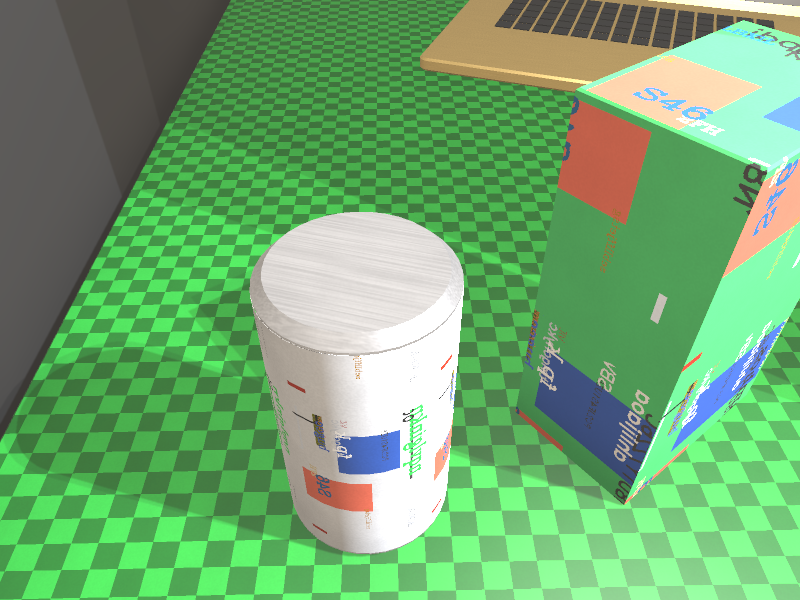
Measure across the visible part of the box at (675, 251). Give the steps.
Real size ≈ 18.3 cm
Endpoints: (630, 498), (717, 31)
Size in the image = √((717 − 630)² + (498 − 31)²) = 475 px
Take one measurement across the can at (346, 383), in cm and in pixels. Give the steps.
Real size ≈ 6.0 cm
Endpoints: (268, 383), (455, 383)
Size in the image = 455 − 268 = 187 px
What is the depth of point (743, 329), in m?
0.241
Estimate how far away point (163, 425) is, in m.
0.305
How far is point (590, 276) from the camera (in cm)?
23.2
